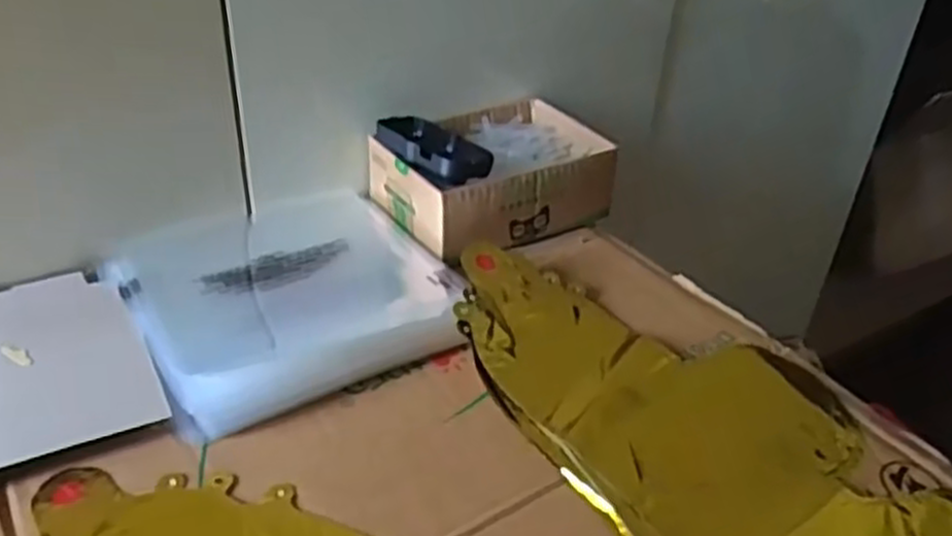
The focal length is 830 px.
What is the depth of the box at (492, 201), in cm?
72.7
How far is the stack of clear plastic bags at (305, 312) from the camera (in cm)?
62.4
